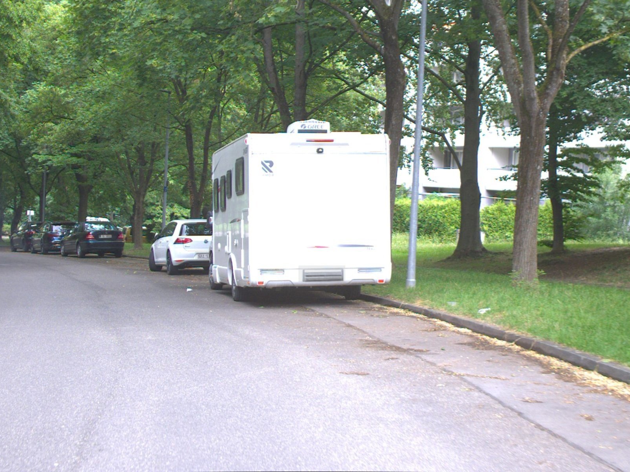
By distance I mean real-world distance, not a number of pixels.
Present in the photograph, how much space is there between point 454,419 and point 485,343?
5841mm

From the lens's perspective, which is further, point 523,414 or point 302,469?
point 523,414

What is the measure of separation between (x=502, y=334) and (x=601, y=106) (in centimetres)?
1565

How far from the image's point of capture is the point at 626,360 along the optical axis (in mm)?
12607

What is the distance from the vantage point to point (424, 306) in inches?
794

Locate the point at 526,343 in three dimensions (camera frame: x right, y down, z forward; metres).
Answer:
(2.38, 1.21, 15.22)

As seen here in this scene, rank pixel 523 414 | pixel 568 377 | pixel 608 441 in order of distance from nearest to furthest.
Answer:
pixel 608 441 → pixel 523 414 → pixel 568 377

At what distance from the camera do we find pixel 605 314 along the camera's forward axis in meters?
17.3

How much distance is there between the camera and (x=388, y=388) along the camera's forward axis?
38.9 ft

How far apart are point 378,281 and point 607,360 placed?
870cm

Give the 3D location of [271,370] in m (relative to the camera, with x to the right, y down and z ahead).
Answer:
(-0.43, 1.31, 13.17)

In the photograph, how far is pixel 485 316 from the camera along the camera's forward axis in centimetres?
1767

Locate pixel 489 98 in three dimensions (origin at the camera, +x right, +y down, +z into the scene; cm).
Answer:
(570, -448, 4422)

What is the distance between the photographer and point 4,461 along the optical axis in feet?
27.6

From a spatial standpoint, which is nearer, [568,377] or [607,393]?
[607,393]

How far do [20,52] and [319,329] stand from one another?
2377 cm

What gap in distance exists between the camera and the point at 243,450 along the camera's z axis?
28.8ft

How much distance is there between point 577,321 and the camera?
1625 centimetres

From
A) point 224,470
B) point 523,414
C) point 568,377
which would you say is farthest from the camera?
point 568,377

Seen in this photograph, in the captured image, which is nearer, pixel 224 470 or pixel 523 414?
pixel 224 470

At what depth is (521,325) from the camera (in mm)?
15986

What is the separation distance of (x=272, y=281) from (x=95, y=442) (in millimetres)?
12076

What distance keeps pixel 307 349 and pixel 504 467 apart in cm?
712
